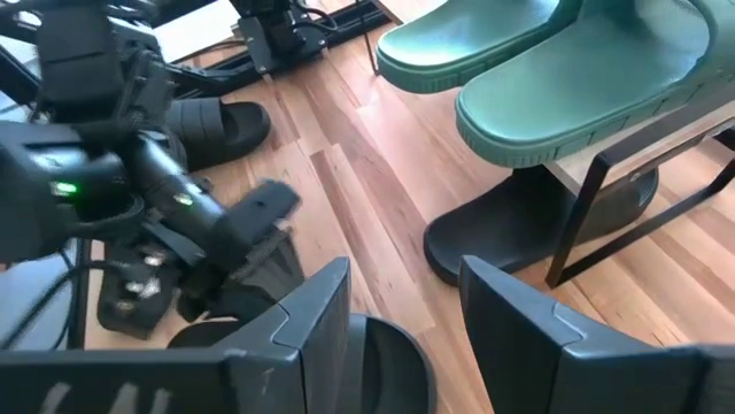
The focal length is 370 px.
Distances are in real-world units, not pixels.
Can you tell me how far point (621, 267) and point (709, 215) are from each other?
0.105 m

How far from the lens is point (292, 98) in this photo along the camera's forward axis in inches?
23.19

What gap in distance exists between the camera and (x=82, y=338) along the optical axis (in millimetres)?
415

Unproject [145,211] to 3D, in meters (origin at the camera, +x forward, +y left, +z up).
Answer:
(0.217, 0.134, -0.001)

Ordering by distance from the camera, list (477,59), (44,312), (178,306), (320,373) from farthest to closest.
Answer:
(44,312) > (477,59) > (178,306) > (320,373)

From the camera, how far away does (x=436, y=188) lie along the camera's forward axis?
43.8 centimetres

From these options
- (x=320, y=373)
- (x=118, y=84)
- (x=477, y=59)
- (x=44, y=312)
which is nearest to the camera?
(x=320, y=373)

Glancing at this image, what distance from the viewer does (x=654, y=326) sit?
31.2cm

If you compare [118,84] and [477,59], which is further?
[477,59]

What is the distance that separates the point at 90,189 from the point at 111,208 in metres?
0.016

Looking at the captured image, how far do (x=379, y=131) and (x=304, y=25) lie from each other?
261 mm

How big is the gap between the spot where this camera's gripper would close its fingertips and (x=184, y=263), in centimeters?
17.4

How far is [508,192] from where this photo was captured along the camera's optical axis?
0.398m

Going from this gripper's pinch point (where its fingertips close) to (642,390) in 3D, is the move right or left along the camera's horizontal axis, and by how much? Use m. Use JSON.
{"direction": "right", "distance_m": 0.021}

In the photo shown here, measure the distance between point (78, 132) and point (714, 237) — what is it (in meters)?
0.504

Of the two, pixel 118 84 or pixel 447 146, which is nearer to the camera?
pixel 118 84

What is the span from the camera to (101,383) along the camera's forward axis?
0.036 meters

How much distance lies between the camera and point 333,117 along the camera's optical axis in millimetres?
543

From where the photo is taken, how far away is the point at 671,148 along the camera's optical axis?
0.244 m

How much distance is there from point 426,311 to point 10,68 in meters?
0.614

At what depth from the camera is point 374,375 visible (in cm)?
31.1

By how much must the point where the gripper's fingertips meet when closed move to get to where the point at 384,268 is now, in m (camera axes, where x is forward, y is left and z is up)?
(0.283, -0.001, -0.044)

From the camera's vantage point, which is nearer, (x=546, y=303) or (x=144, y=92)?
(x=546, y=303)

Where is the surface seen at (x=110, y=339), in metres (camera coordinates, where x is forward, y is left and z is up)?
(0.406, 0.289, -0.144)

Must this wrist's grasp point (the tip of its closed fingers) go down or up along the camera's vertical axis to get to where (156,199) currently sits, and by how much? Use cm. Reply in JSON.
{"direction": "up", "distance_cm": 2.4}

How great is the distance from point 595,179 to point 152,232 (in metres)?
0.270

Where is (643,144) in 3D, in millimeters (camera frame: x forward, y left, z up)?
(213, -157, 38)
